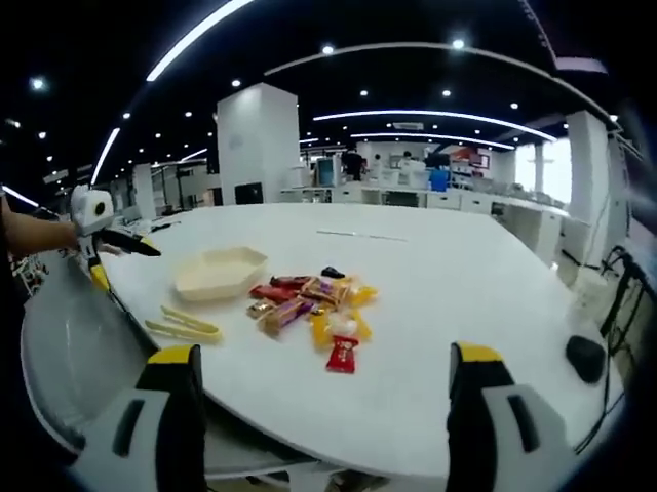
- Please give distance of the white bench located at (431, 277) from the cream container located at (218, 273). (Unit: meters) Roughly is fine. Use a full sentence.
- The Euclidean distance from the white bench located at (431, 277) to the cream container located at (218, 273) measures 0.4 m.
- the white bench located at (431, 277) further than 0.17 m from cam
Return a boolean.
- True
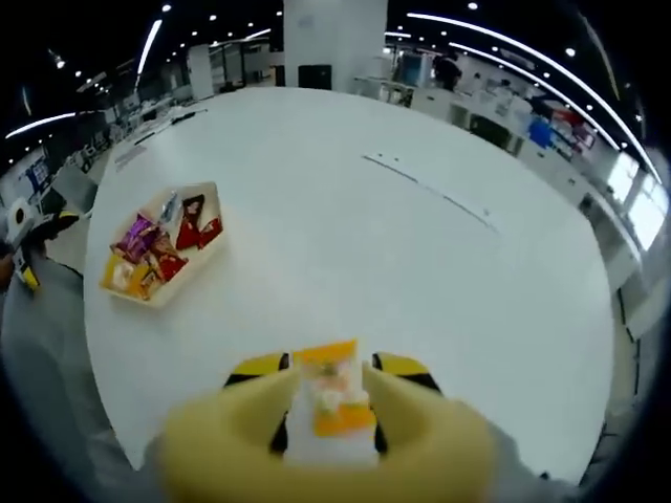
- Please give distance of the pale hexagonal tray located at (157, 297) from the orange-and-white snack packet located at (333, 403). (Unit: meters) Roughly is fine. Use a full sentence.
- The Euclidean distance from the pale hexagonal tray located at (157, 297) to the orange-and-white snack packet located at (333, 403) measures 0.2 m.
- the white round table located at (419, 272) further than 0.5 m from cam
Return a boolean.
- False
